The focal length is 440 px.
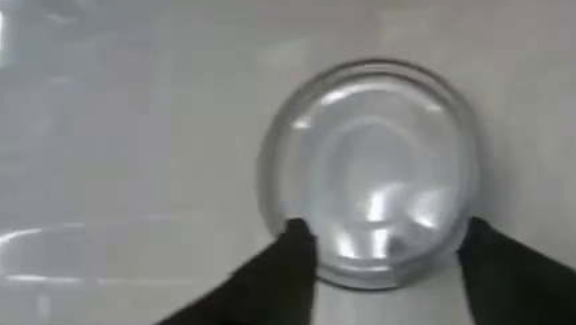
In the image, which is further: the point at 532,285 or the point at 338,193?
the point at 338,193

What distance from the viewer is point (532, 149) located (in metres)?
0.163

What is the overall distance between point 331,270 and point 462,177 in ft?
0.227

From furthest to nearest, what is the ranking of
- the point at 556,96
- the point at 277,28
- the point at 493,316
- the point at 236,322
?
the point at 277,28
the point at 556,96
the point at 493,316
the point at 236,322

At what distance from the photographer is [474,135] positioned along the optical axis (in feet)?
0.569

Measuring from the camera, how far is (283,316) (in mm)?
71

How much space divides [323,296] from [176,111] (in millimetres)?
129

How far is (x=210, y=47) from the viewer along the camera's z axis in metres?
0.246

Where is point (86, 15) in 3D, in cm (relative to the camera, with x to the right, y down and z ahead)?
(-12.7, -9.4, 29.8)

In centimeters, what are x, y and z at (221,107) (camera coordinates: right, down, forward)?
(-3.4, -2.9, 23.6)

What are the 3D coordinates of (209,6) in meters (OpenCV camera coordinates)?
(-0.043, -0.087, 0.252)

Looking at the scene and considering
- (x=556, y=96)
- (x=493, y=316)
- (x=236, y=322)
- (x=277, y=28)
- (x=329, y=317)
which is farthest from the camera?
(x=277, y=28)

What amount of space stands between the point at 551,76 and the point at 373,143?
7.9cm

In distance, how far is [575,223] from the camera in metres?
0.151

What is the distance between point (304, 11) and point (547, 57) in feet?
0.385

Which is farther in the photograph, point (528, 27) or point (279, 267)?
point (528, 27)

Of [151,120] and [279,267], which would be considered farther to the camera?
[151,120]

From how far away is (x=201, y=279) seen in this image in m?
0.222

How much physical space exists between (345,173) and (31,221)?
0.202 metres

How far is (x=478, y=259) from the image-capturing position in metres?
0.087

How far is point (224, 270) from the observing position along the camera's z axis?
0.217 meters

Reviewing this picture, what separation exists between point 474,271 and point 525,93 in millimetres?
110

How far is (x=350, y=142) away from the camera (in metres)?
0.201
